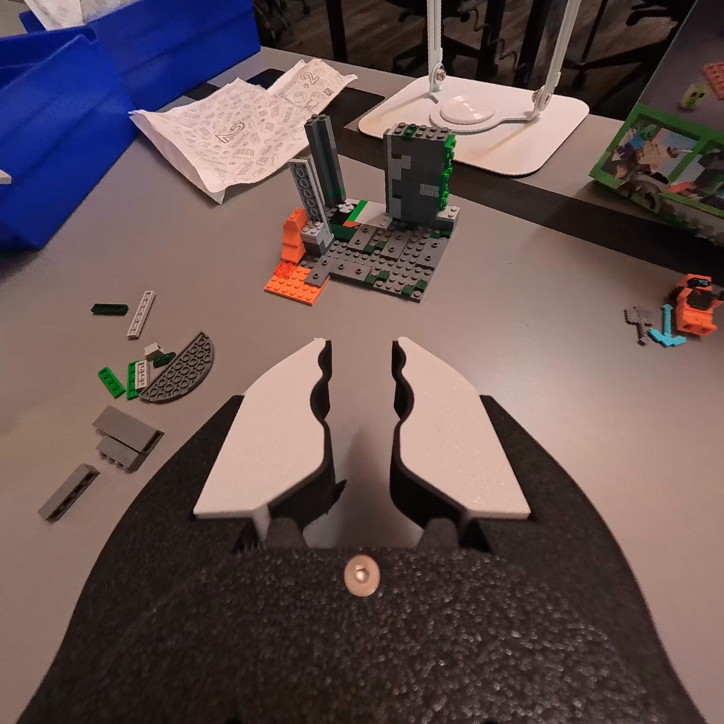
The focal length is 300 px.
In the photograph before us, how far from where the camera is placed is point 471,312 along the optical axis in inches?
8.94

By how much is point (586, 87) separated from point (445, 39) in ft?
2.789

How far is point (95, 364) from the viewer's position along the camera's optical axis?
0.799 feet

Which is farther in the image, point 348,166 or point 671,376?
point 348,166

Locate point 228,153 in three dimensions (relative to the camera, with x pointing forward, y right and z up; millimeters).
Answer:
(383, -168, 263)

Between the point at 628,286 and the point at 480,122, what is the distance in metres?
0.249

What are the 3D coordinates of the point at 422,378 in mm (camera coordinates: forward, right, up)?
(102, 20, -5)

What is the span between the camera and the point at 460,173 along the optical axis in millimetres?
311

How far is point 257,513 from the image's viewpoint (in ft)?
0.205

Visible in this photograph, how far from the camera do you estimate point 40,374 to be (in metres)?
0.245

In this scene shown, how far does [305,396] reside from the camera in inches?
3.68

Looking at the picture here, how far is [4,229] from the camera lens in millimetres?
301

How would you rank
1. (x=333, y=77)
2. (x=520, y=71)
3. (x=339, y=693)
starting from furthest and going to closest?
1. (x=520, y=71)
2. (x=333, y=77)
3. (x=339, y=693)

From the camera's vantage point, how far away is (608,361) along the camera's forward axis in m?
0.196

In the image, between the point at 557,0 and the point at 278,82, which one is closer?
the point at 278,82

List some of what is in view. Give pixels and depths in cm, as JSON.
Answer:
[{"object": "dark half-round plate", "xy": [182, 372], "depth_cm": 22.5}, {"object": "printed paper bag", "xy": [231, 137], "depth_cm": 40.1}]

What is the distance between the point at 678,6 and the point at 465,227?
2.011 m

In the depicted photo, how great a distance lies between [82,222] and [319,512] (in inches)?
17.97
